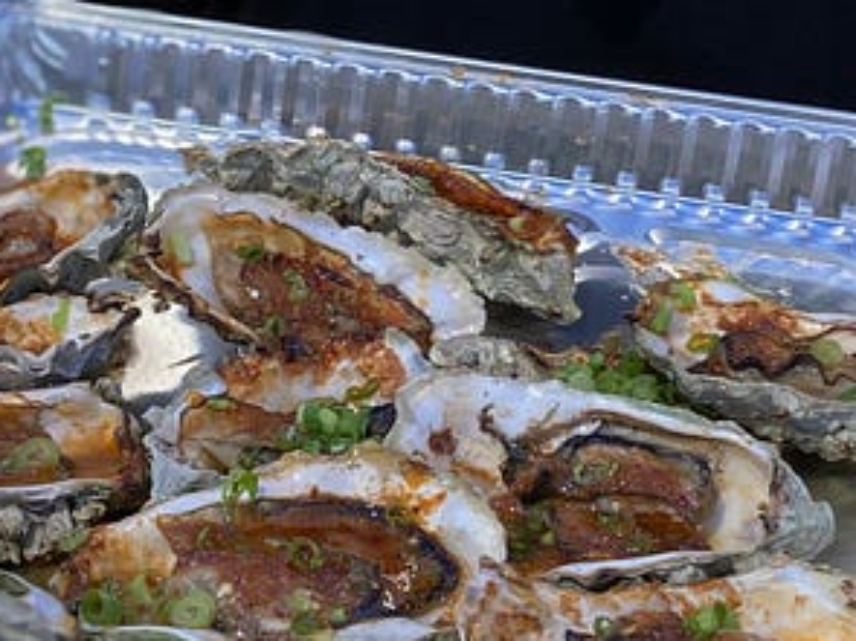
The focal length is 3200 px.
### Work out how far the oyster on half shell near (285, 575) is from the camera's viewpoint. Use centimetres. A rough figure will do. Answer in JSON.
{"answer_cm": 79}

